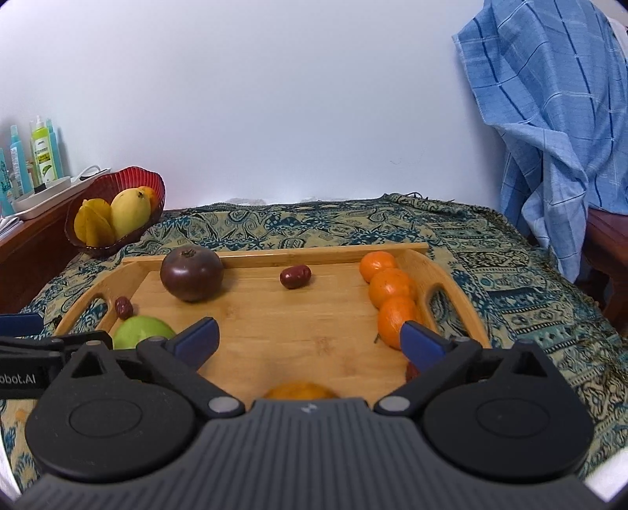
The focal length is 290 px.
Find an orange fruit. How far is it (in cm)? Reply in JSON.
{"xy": [373, 263], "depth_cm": 27.9}
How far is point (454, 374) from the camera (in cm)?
6.7
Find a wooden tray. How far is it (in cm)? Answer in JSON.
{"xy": [317, 332], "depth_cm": 24.0}
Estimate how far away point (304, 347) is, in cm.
22.7
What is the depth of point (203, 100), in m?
0.560
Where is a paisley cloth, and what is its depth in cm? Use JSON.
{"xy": [517, 291], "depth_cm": 27.6}
